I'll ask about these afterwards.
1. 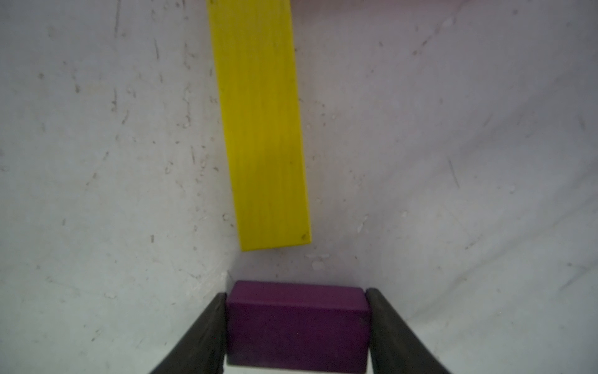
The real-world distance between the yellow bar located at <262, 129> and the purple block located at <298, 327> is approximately 7.4 centimetres.
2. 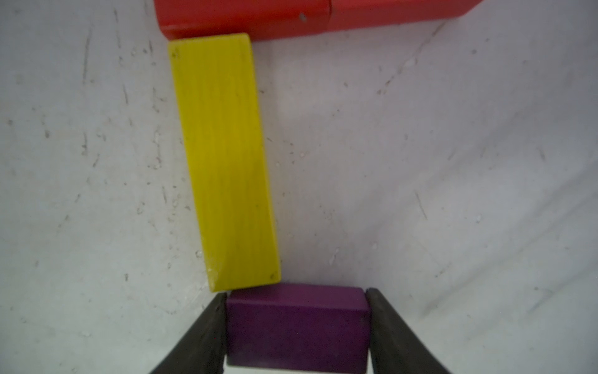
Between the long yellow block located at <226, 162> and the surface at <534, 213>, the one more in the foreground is the long yellow block located at <226, 162>.
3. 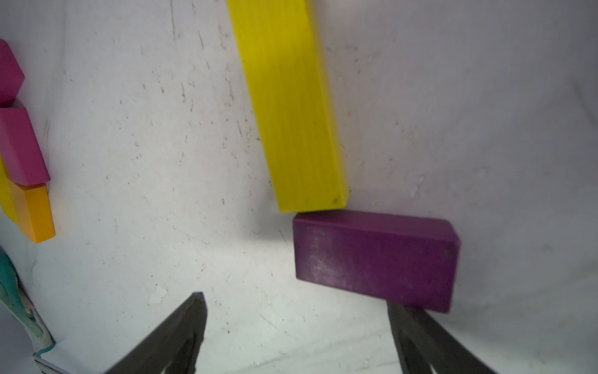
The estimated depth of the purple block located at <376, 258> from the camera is 8.0 centimetres.
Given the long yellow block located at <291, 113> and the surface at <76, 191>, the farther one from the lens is the surface at <76, 191>.
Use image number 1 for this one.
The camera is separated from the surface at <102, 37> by 8.4 centimetres.
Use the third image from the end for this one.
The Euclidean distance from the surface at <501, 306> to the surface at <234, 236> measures 13.9 centimetres.
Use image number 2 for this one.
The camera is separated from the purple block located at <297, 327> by 8.4 centimetres.
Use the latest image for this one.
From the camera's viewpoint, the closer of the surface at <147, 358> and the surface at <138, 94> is the surface at <147, 358>.
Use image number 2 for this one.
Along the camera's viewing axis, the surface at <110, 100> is 8.8 centimetres out.
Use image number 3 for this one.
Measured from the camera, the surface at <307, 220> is 8.8 centimetres away.
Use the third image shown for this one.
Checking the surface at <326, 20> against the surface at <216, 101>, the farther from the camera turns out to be the surface at <216, 101>.
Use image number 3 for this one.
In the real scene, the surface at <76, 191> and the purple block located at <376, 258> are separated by 24.6 centimetres, point to point.
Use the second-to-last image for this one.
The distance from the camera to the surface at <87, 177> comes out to 9.1 centimetres.
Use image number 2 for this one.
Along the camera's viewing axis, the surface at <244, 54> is 7.7 centimetres out.
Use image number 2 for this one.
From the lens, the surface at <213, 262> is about 8.4 centimetres away.
